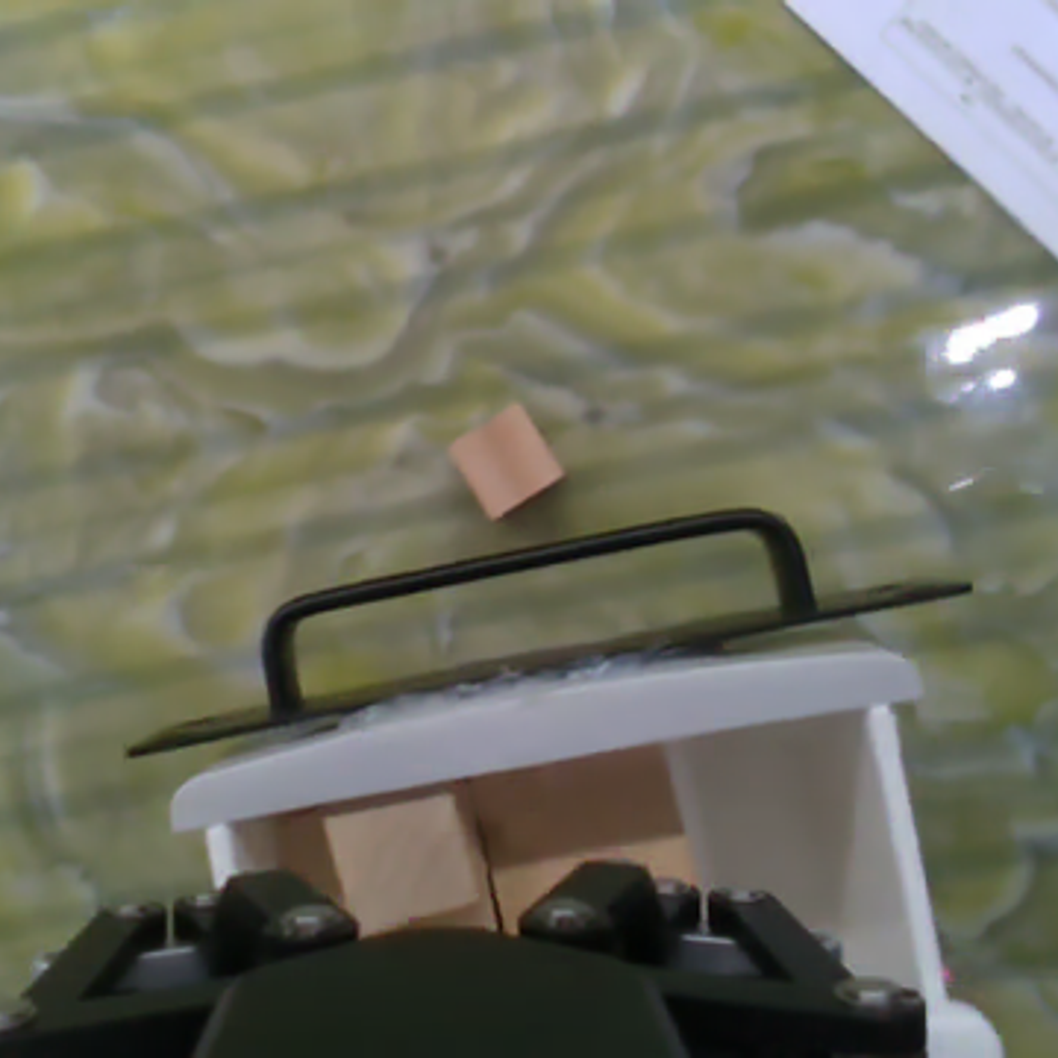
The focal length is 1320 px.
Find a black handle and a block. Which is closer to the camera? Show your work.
Black handle: at (745, 518), depth ≈ 31.8 cm
Block: at (504, 456), depth ≈ 45.0 cm
Depths: 31.8 < 45.0
Closer: black handle
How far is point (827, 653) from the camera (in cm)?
29.3
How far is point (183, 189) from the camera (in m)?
0.483
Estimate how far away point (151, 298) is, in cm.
48.4
